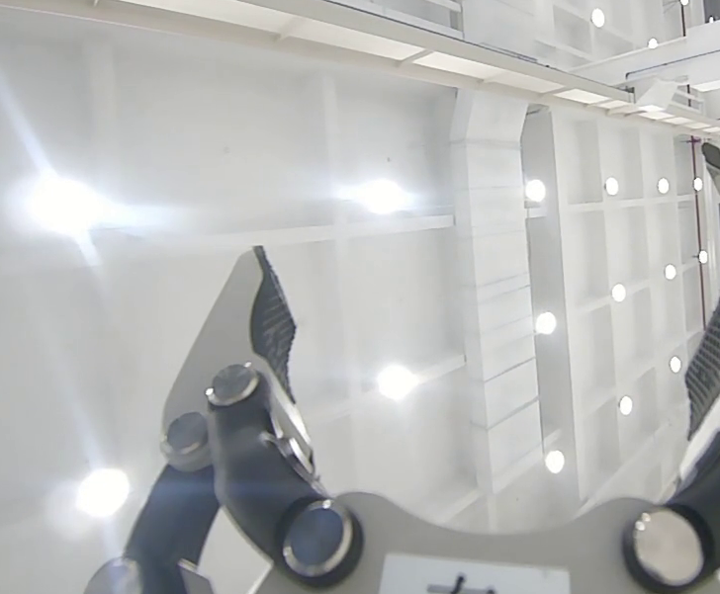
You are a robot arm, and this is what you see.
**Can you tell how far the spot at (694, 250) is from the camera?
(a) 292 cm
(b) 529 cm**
(b) 529 cm

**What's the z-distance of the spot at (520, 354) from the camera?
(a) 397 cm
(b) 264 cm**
(a) 397 cm

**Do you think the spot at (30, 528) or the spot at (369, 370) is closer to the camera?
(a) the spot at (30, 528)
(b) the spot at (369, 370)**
(a) the spot at (30, 528)

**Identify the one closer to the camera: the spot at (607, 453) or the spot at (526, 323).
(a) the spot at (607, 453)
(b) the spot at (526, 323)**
(b) the spot at (526, 323)

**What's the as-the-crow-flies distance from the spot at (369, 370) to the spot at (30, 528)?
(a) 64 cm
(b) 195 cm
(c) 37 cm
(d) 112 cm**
(b) 195 cm

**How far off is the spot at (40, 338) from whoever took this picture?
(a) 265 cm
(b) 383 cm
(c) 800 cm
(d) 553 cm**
(a) 265 cm

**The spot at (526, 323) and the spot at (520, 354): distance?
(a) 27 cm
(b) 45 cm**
(a) 27 cm

